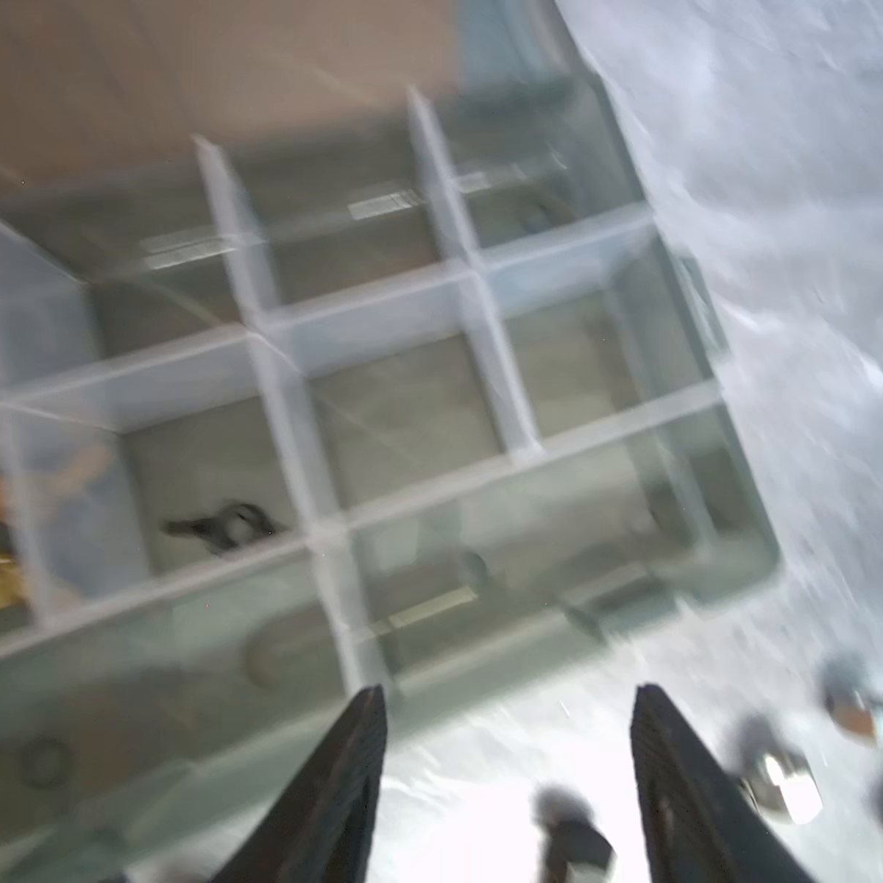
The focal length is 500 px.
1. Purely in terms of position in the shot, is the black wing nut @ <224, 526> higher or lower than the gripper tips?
higher
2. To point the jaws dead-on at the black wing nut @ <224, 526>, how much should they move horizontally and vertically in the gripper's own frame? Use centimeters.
left: 11.0, down: 3.0
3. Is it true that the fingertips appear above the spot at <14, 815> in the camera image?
yes
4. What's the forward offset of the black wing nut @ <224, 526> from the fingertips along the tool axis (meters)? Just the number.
0.098
